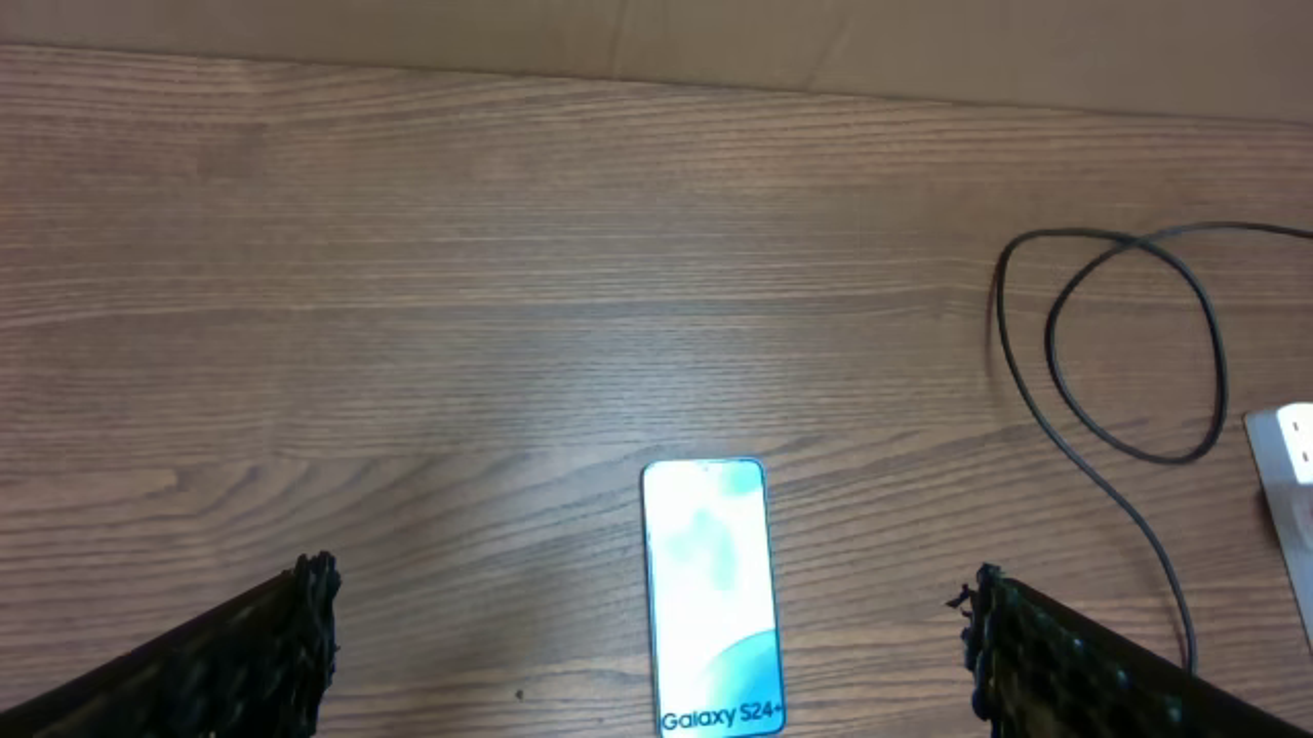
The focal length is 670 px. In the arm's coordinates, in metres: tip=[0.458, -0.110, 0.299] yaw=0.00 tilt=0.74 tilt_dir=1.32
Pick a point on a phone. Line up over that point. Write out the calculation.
Phone: pixel (719, 673)
Spot straight below the gripper: (539, 558)
Offset right in the picture ≈ 0.104 m
Offset up in the picture ≈ -0.062 m
Picture right, in the arm's axes = (cos(yaw), sin(yaw)) = (cos(0.00), sin(0.00)) = (1.000, 0.000)
Picture up, in the arm's axes = (-sin(yaw), cos(yaw)) = (0.000, 1.000)
Move = offset right × picture right + offset up × picture up = 0.104 × (1.000, 0.000) + (-0.062) × (0.000, 1.000) = (0.104, -0.062) m
New position = tip + move = (0.458, -0.110) + (0.104, -0.062) = (0.562, -0.172) m
Length of the move = √(0.104² + (-0.062)²) = 0.121 m
Lined up before the move (within 0.02 m)? 0.121 ≥ 0.02, so no
